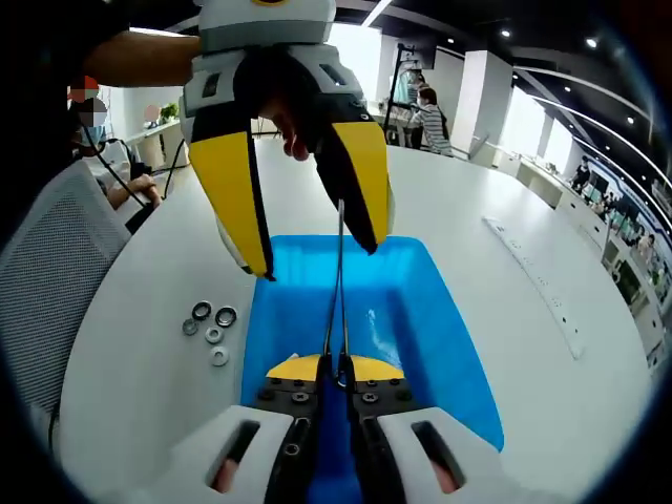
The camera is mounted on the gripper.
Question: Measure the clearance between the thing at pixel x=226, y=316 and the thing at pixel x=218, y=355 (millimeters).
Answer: Approximately 20mm

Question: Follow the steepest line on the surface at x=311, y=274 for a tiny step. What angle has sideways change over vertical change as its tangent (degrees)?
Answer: Approximately 7°

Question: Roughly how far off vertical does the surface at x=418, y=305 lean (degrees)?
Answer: Approximately 9°

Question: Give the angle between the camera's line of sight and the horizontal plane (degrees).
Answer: Approximately 40°

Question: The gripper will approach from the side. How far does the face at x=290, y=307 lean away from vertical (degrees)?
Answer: Approximately 86°

